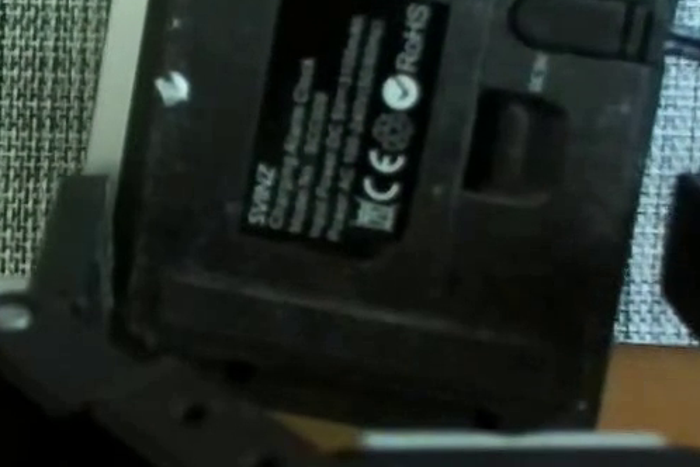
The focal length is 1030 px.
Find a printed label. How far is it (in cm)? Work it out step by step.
Pixel: (359, 37)
Edge pixels: (262, 104), (425, 134)
Size in the image = sqrt((425 - 262)^2 + (134 - 104)^2) = 166 px
Real size: about 2.4 cm
Distance from the camera = focal length * real size / size in the image = 1030 * 2.4 / 166 = 14.9 cm
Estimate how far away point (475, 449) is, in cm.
9.6
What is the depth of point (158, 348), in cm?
15.4
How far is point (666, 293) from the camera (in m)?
0.162
